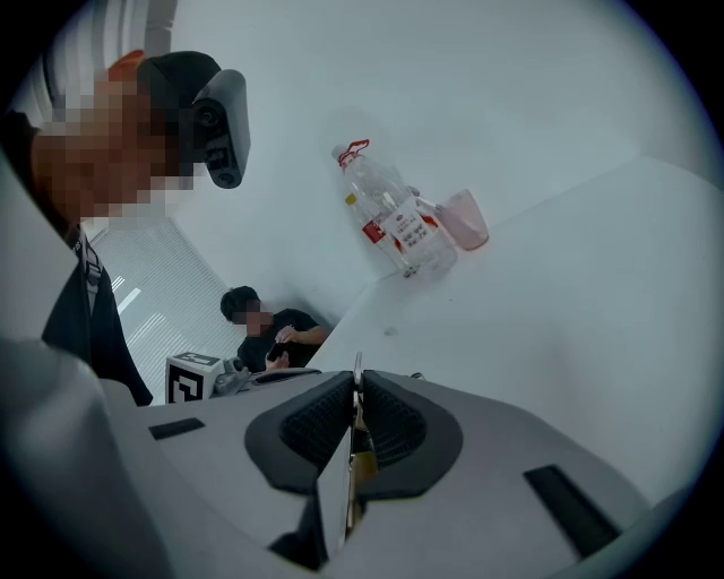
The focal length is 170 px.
Q1. How much distance separates the camera from the point at 229,340 (inches)? Answer in JSON.
A1. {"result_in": 39.9}

Q2. Say the depth of the point at 399,379. [inches] Answer in JSON.
A2. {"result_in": 3.4}

Q3. Give the depth of the point at 221,363 relative to the camera. [inches] Answer in JSON.
A3. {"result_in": 7.2}

Q4. How far back from the lens is the point at 408,396 (inches)? Answer in JSON.
A4. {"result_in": 2.7}

Q5. Camera-to-point at 397,387 range (inches)? Answer in JSON.
A5. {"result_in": 3.1}

